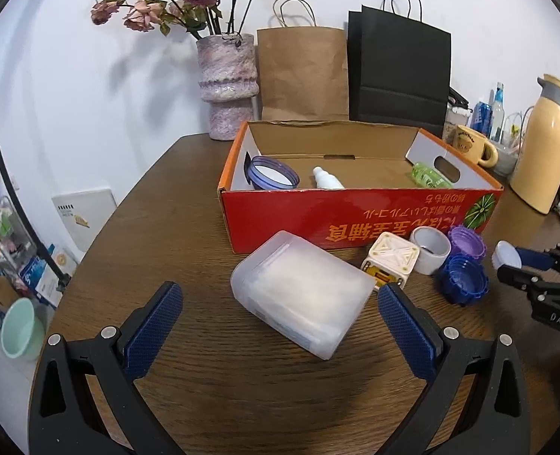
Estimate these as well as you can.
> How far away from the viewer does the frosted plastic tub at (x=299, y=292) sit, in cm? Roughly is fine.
Around 14 centimetres
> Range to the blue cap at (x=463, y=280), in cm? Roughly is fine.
Around 17 centimetres
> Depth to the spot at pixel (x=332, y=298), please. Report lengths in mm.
Around 136 millimetres
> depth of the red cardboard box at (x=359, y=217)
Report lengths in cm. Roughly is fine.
Around 19 centimetres
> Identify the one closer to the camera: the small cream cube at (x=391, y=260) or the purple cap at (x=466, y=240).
The small cream cube
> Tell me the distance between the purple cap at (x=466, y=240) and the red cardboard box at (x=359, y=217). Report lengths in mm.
Around 139 millimetres
